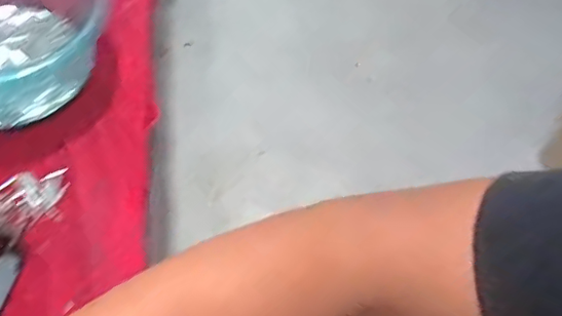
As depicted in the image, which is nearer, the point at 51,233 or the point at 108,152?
the point at 51,233

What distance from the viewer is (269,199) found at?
1.255 m

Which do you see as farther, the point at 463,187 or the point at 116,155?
the point at 116,155

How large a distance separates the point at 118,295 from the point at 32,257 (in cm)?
21.4

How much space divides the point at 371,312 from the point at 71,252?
282 mm

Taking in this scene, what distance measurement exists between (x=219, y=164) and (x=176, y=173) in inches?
4.40

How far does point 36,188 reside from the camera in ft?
1.558

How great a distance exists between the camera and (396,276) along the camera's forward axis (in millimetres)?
246

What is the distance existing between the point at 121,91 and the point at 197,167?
2.476 ft

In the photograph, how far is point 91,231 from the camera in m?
0.458

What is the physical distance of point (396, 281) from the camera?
0.809ft

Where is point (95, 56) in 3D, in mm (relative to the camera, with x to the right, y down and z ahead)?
(-182, -100, 549)

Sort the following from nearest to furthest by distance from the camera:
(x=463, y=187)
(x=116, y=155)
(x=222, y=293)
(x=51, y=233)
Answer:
(x=222, y=293)
(x=463, y=187)
(x=51, y=233)
(x=116, y=155)

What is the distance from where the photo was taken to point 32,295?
41.3 cm

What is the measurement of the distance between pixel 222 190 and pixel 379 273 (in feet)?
3.506

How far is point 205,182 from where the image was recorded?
4.309 feet

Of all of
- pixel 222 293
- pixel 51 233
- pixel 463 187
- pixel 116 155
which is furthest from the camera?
pixel 116 155

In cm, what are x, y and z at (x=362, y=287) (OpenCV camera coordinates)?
(3.2, 5.4, 24.6)

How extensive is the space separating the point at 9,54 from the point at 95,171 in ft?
0.585

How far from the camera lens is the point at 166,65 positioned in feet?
4.595

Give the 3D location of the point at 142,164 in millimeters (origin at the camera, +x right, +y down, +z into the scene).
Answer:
(-125, 6, 505)

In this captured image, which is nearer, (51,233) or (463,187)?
(463,187)

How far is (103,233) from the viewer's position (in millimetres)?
459
